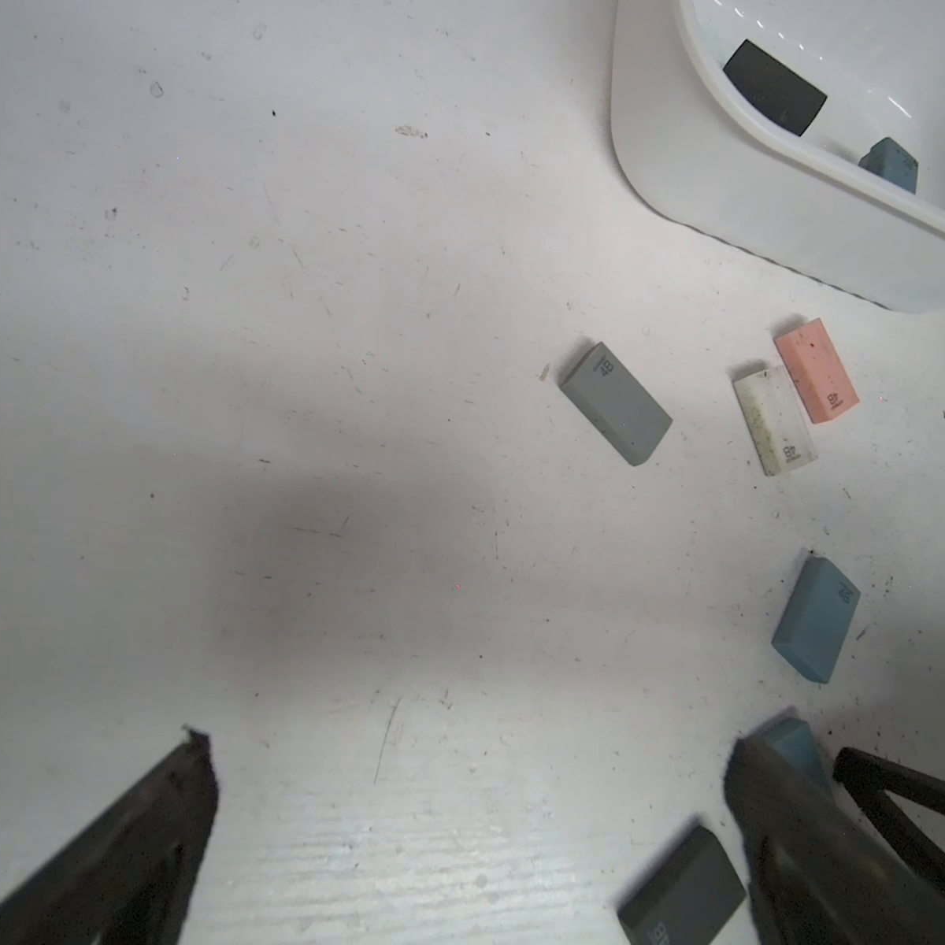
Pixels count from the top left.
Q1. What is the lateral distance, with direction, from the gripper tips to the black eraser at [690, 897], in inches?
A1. right by 3.1

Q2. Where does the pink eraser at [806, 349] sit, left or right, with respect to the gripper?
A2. right

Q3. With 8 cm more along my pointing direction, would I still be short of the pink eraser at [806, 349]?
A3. yes

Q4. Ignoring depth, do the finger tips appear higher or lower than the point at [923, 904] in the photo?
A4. higher

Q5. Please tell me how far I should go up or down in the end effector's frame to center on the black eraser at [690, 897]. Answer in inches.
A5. down by 4.8

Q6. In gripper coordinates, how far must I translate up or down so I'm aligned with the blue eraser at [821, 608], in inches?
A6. down by 2.7

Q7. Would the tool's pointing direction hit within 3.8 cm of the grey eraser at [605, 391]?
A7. no

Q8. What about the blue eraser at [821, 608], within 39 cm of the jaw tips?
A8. yes

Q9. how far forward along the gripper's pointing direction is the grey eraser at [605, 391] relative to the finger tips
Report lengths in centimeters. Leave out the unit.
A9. 14.0

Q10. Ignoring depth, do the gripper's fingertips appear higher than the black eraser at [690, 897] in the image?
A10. yes

